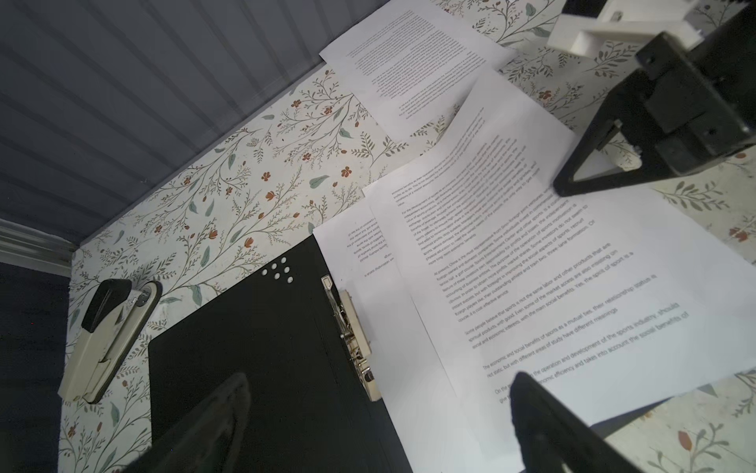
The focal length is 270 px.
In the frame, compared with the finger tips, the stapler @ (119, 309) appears higher.
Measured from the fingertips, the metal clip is 20.1 cm away.
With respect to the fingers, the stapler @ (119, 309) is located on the left.
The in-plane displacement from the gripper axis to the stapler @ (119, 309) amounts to 34.6 cm to the left and 15.5 cm down.
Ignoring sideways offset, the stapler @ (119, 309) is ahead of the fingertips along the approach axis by 22.1 cm.
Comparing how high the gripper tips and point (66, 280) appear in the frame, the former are lower.
